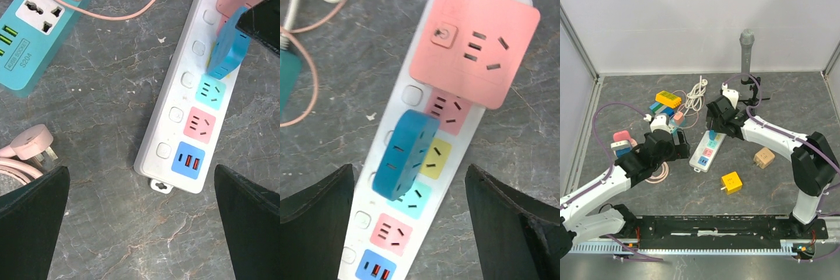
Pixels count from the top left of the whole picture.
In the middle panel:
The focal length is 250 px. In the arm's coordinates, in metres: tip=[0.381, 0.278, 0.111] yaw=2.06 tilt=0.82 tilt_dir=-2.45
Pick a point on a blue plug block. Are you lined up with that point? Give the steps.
Blue plug block: at (405, 154)
Going straight down, the gripper lands at: (419, 159)
Error right in the picture ≈ -0.005 m
Error up in the picture ≈ 0.006 m
Picture right, in the arm's axes = (cos(yaw), sin(yaw)) = (cos(2.06), sin(2.06)) = (-0.470, 0.883)
Picture up, in the arm's axes = (-sin(yaw), cos(yaw)) = (-0.883, -0.470)
Move = error right × picture right + error up × picture up = -0.005 × (-0.470, 0.883) + 0.006 × (-0.883, -0.470) = (-0.003, -0.007) m
Target = tip + move = (0.381, 0.278) + (-0.003, -0.007) = (0.378, 0.271) m
Distance to move = √((-0.003)² + (-0.007)²) = 0.008 m
Lined up (within 0.02 m)? 0.008 < 0.02, so yes
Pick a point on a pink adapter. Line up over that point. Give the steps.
Pink adapter: at (475, 49)
Going straight down, the gripper lands at: (419, 159)
Error right in the picture ≈ 0.037 m
Error up in the picture ≈ 0.069 m
Picture right, in the arm's axes = (cos(yaw), sin(yaw)) = (cos(2.06), sin(2.06)) = (-0.470, 0.883)
Picture up, in the arm's axes = (-sin(yaw), cos(yaw)) = (-0.883, -0.470)
Move = error right × picture right + error up × picture up = 0.037 × (-0.470, 0.883) + 0.069 × (-0.883, -0.470) = (-0.078, 0.000) m
Target = tip + move = (0.381, 0.278) + (-0.078, 0.000) = (0.303, 0.278) m
Distance to move = √((-0.078)² + 0.000²) = 0.078 m
Lined up before moving (within 0.02 m)? 0.078 ≥ 0.02, so no
